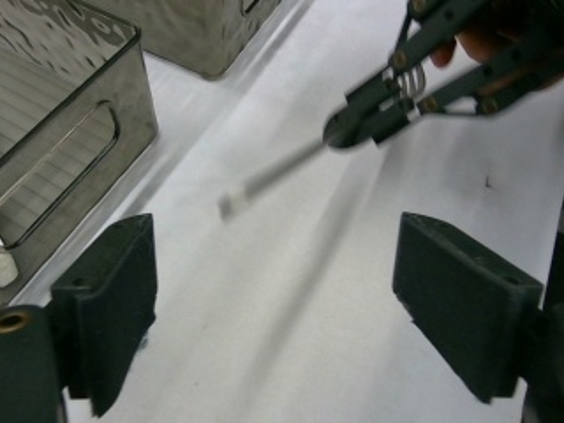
Tell me how far into the scene the blurred rod at (274, 177) sits, measured from the camera. Tell me briefly.
Depth: 24.2 cm.

Could you work out the distance between the blurred rod at (274, 177) and pixel (372, 335)? Answer in a sentence.
I'd say 10.8 cm.

Is pixel (296, 392) at a shallower depth than pixel (245, 163)? True or false?
True.

How far from pixel (513, 330) is pixel (346, 120)? Tell me briefly.
Close to 13.6 cm.

Report the depth value at pixel (517, 62). Tell me briefly.
Around 15.6 cm.

Is pixel (346, 120) at a shallower depth than pixel (513, 330)? True or false?
False.

